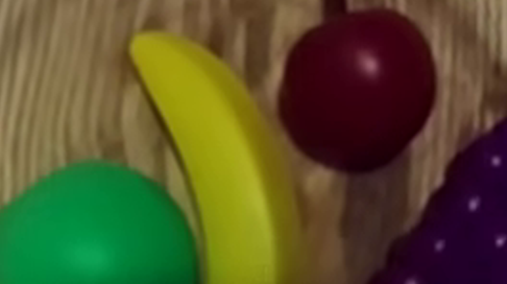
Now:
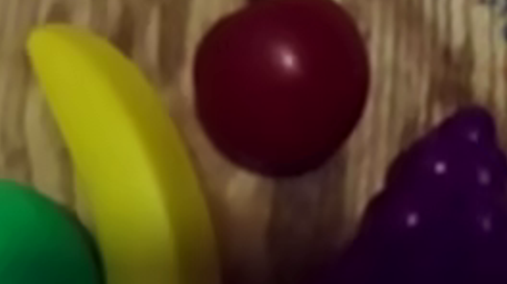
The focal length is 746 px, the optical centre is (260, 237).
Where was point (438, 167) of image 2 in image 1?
[495, 162]
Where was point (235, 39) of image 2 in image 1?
[322, 49]
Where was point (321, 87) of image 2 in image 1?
[398, 89]
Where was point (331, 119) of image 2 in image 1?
[405, 118]
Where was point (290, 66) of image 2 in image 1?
[373, 70]
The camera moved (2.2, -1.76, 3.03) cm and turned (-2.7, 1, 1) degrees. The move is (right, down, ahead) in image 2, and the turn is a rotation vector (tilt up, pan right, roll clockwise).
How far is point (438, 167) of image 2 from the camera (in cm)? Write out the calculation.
In image 1: (495, 162)
Lens distortion: too large to triangulate
Depth by eye ≈ 20.6 cm
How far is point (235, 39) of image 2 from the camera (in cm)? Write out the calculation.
In image 1: (322, 49)
Lens distortion: too large to triangulate
Depth by eye ≈ 19.8 cm
